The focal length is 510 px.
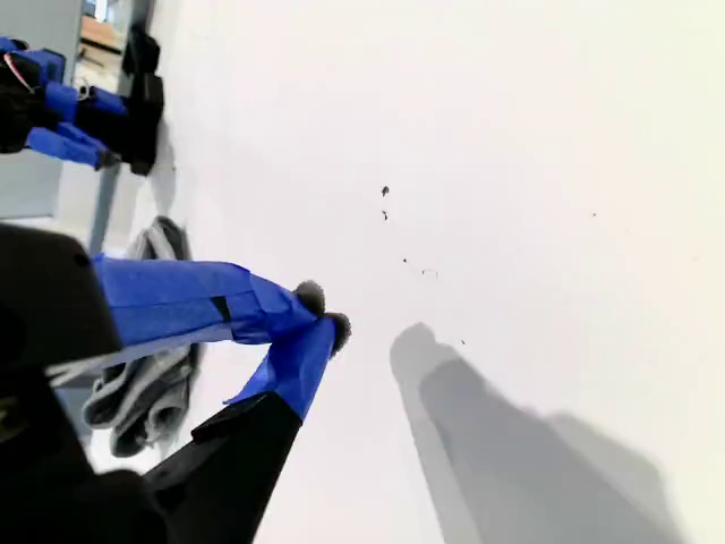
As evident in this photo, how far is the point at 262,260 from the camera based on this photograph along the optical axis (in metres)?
0.270

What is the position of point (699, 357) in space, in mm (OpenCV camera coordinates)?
(56, 15, 87)

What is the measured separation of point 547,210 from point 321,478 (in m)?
0.125

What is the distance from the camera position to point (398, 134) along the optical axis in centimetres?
17.5

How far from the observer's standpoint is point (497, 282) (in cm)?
12.8

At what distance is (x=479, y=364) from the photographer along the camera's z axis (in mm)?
129

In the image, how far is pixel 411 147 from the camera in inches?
6.58

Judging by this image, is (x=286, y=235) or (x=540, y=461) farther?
(x=286, y=235)

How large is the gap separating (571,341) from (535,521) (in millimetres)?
39

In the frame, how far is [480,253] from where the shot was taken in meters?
0.134

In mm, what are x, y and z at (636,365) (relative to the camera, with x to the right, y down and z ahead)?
(50, 18, 96)

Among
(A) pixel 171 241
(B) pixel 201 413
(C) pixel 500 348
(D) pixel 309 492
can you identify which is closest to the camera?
(C) pixel 500 348

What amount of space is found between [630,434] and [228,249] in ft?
0.889

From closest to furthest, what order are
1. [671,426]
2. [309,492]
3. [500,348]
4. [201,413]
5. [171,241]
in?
[671,426], [500,348], [309,492], [201,413], [171,241]

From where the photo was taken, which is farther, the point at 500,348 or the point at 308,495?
the point at 308,495

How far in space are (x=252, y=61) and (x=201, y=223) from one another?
0.416 ft

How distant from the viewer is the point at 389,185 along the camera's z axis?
17.5 cm

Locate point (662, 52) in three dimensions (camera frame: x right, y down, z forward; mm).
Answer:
(57, -42, 99)

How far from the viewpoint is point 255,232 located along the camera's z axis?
28.5 centimetres

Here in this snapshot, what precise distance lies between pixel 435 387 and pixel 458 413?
0.011m

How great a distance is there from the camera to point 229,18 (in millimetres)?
402

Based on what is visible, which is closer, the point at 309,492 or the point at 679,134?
the point at 679,134
